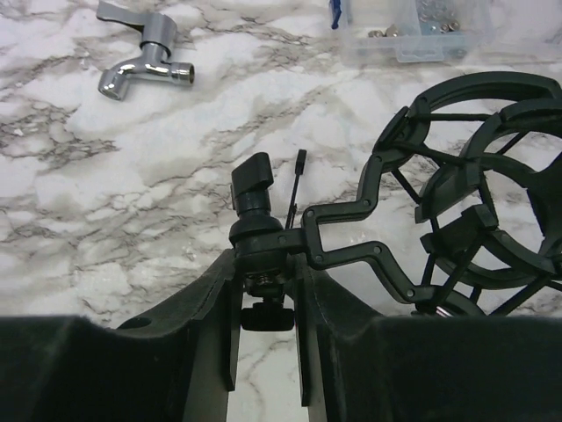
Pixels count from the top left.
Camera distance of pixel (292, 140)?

0.317 metres

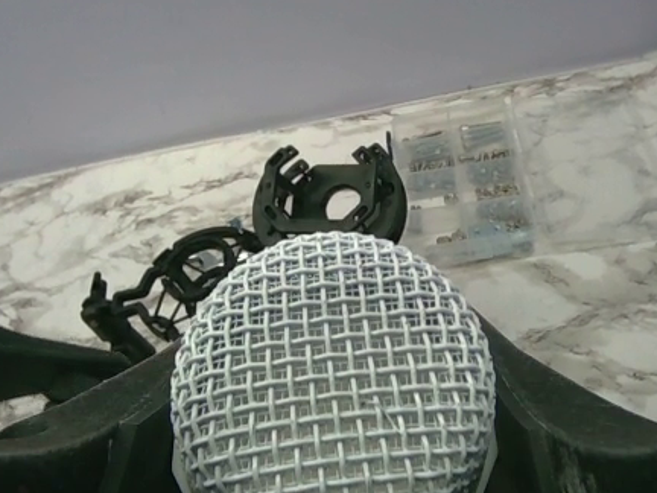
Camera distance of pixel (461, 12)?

0.674 metres

